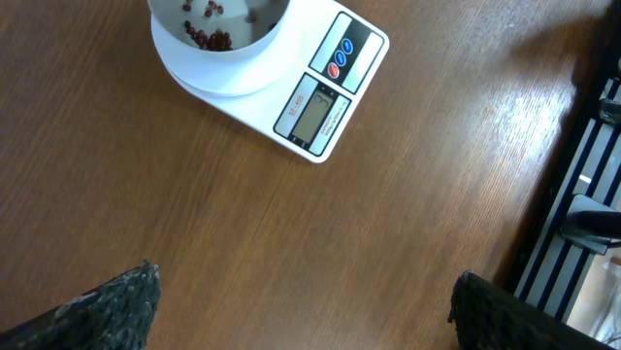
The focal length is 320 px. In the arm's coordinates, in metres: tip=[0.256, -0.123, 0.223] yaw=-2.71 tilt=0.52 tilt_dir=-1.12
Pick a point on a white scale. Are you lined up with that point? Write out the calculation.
White scale: at (289, 90)
Spot straight below the gripper: (312, 222)
Gap right in the picture ≈ -0.023 m
Gap up in the picture ≈ 0.131 m
Picture right, in the arm's axes = (cos(yaw), sin(yaw)) = (cos(-2.71), sin(-2.71)) = (-0.908, -0.418)
Picture up, in the arm's axes = (-sin(yaw), cos(yaw)) = (0.418, -0.908)
Move = gap right × picture right + gap up × picture up = -0.023 × (-0.908, -0.418) + 0.131 × (0.418, -0.908) = (0.076, -0.109) m
Target = tip + move = (0.256, -0.123) + (0.076, -0.109) = (0.332, -0.232) m
Distance to move = √(0.076² + (-0.109)²) = 0.133 m
Lined up (within 0.02 m)? 0.133 ≥ 0.02, so no
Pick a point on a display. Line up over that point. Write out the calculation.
Display: at (320, 103)
Spot straight below the gripper: (312, 222)
Gap right in the picture ≈ 0.008 m
Gap up in the picture ≈ 0.120 m
Picture right, in the arm's axes = (cos(yaw), sin(yaw)) = (cos(-2.71), sin(-2.71)) = (-0.908, -0.418)
Picture up, in the arm's axes = (-sin(yaw), cos(yaw)) = (0.418, -0.908)
Move = gap right × picture right + gap up × picture up = 0.008 × (-0.908, -0.418) + 0.120 × (0.418, -0.908) = (0.043, -0.112) m
Target = tip + move = (0.256, -0.123) + (0.043, -0.112) = (0.299, -0.235) m
Distance to move = √(0.043² + (-0.112)²) = 0.120 m
Lined up to begin with (within 0.02 m)? 0.120 ≥ 0.02, so no
